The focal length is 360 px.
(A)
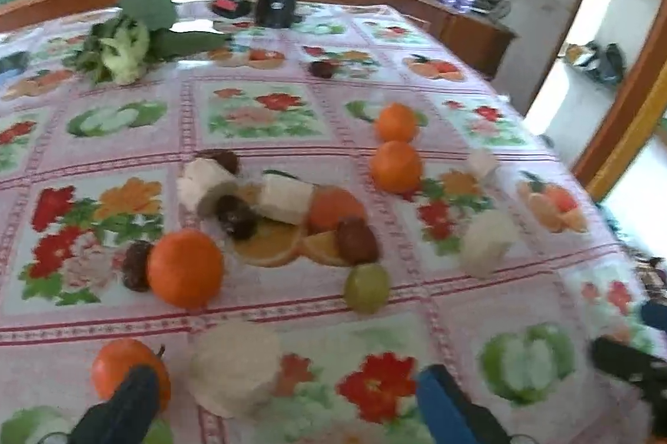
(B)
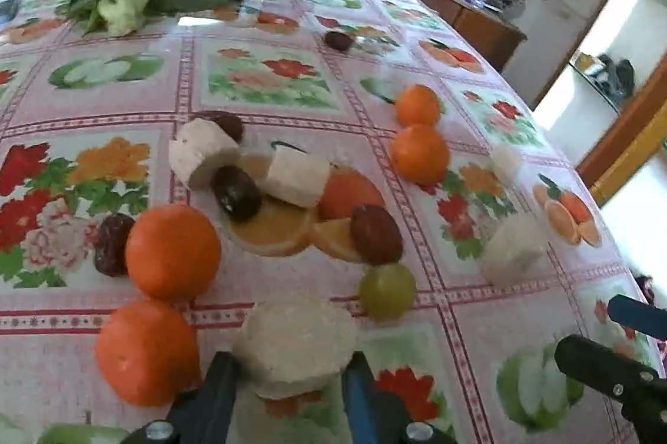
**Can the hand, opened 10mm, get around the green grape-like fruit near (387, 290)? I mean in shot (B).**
no

